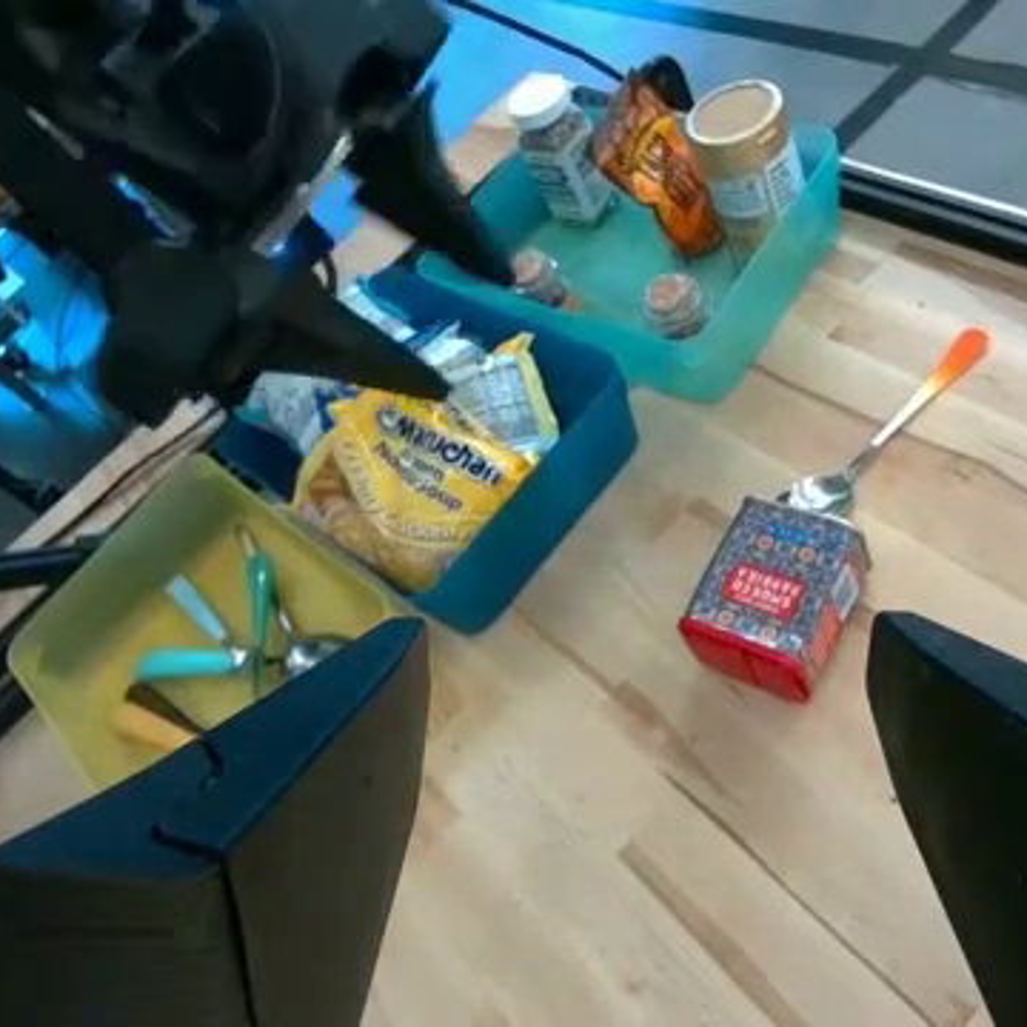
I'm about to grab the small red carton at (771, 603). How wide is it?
7.0 cm.
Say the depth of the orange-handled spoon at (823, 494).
50.3 cm.
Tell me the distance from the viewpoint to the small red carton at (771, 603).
44.2 cm.
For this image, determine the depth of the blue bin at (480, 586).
52.9 cm.
